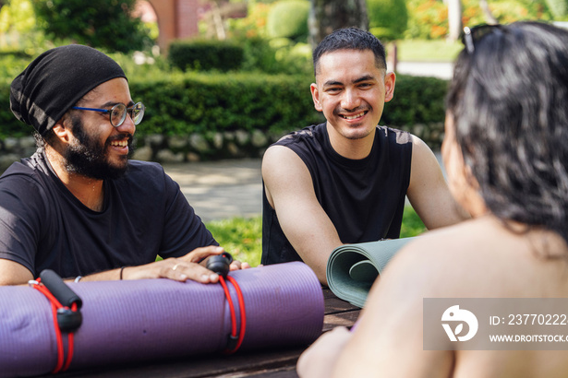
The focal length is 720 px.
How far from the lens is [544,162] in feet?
3.70

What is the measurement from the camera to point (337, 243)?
2.78 m

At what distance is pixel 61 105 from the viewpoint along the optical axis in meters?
2.61

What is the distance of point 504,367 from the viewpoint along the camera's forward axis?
1164 millimetres

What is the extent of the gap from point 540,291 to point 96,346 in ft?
3.37

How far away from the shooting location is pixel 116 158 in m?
2.69

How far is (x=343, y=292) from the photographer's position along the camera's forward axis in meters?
2.45

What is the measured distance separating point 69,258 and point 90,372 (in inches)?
33.8

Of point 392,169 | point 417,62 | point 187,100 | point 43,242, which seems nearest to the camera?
point 43,242

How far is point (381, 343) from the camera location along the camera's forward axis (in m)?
1.14

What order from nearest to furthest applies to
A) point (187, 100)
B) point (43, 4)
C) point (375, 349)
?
1. point (375, 349)
2. point (187, 100)
3. point (43, 4)

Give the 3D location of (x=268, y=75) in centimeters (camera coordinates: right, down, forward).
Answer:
(-25, -185, 1162)

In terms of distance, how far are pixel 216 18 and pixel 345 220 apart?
22.4 meters

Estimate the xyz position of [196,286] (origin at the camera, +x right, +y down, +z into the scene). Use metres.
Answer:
(-0.22, 0.25, 1.83)

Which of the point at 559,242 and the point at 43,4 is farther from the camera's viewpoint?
the point at 43,4

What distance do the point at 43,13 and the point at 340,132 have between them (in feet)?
38.1

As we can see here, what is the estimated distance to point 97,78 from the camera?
2.64m

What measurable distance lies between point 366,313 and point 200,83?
916 cm

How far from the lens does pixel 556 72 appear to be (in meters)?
1.15

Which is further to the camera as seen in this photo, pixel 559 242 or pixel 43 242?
pixel 43 242

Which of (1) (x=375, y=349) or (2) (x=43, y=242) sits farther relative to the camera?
(2) (x=43, y=242)

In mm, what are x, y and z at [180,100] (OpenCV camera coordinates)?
(-1445, -1232, 10018)

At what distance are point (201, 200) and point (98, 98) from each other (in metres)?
5.24
